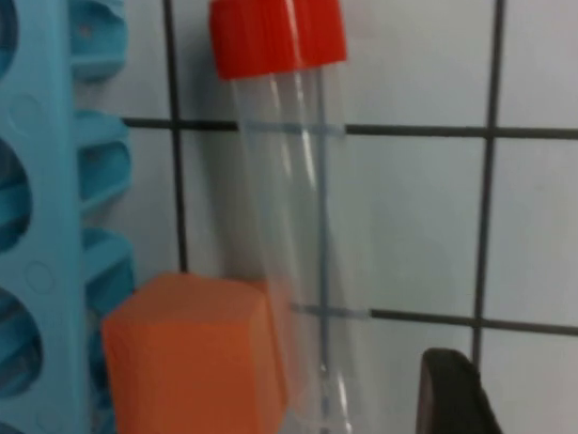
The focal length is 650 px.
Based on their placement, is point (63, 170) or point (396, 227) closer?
point (63, 170)

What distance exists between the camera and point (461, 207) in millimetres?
167

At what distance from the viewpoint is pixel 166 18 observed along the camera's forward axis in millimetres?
176

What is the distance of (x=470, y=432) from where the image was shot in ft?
0.27

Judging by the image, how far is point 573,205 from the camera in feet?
0.53

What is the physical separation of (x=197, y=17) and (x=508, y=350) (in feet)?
0.40

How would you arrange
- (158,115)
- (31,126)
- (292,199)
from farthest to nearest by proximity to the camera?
(158,115), (292,199), (31,126)

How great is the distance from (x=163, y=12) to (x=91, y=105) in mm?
33

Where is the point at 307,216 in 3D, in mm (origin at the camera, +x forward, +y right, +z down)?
(156, 4, 0)

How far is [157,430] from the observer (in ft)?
0.51

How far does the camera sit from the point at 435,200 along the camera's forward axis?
0.551ft

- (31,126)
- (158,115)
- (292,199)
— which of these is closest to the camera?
(31,126)

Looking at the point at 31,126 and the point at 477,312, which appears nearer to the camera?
the point at 31,126

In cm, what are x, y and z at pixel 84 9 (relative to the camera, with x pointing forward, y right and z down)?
(16.5, -5.1, -5.2)

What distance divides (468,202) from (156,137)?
86 mm

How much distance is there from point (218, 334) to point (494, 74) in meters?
0.09

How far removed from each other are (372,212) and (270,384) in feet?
0.17

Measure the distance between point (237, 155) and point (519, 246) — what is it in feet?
0.26

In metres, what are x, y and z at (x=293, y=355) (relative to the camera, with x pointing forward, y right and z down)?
(0.164, 0.001, 0.035)

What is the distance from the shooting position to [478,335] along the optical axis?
17.2 centimetres

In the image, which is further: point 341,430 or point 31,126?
point 341,430

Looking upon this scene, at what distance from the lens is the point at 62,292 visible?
0.14 meters

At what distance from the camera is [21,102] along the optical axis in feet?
0.43
